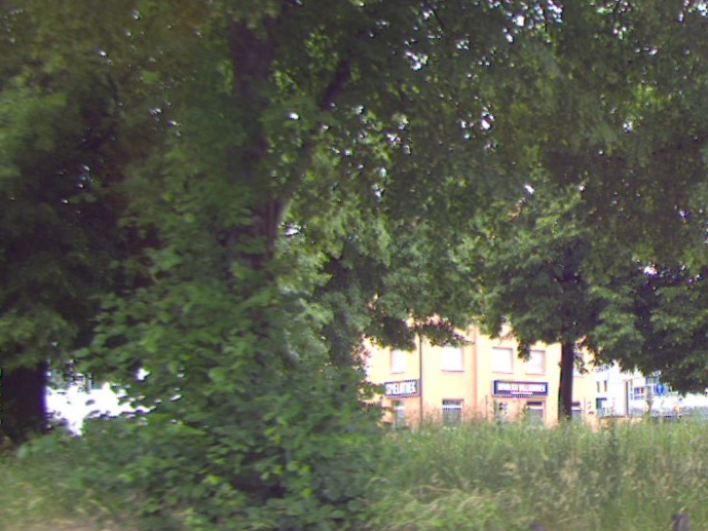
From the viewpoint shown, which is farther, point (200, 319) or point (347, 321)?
point (347, 321)

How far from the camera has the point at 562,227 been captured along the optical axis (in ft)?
94.7

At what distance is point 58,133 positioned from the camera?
608 inches

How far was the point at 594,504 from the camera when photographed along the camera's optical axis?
9.82 metres

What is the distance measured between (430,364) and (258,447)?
5760cm

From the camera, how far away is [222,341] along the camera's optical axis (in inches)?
362

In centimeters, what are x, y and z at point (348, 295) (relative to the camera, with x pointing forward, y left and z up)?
(2539, 8, -71)

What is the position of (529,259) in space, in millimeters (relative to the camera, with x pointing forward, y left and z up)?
(29354, -5107, 218)

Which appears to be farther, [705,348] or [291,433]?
[705,348]

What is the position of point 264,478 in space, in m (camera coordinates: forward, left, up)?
(8.32, 0.71, -1.65)

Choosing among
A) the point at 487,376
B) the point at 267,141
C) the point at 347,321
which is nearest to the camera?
the point at 267,141

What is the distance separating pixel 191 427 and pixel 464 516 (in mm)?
2345

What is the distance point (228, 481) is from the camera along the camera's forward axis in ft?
27.8

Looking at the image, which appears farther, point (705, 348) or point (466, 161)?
point (705, 348)

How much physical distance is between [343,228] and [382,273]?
1.44m

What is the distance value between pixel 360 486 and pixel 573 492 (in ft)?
7.96

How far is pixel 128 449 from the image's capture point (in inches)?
340

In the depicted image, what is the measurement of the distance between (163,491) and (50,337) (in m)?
6.07

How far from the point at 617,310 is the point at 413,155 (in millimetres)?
18882

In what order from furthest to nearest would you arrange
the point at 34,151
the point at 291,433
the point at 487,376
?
the point at 487,376 > the point at 34,151 > the point at 291,433

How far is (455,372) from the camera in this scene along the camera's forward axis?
66.7 m

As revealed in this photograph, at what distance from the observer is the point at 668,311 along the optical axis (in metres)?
27.2

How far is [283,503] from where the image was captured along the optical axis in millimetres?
7956
